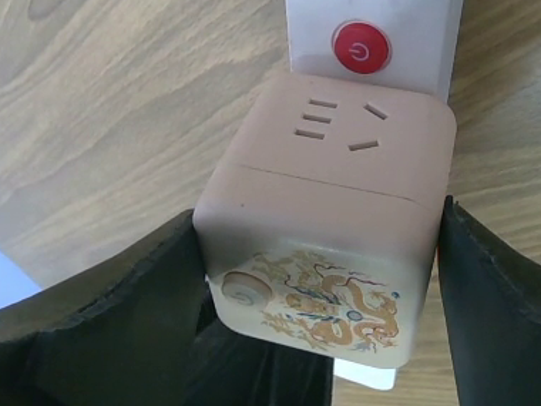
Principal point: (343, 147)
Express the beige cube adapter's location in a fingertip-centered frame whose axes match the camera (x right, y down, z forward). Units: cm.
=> 0.0, -0.6, -2.2
